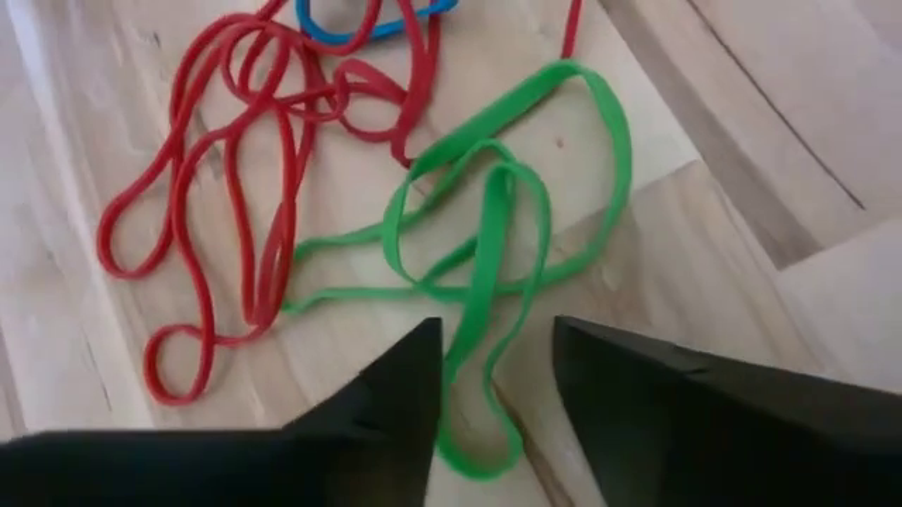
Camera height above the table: 115 mm.
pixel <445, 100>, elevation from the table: 0 mm.
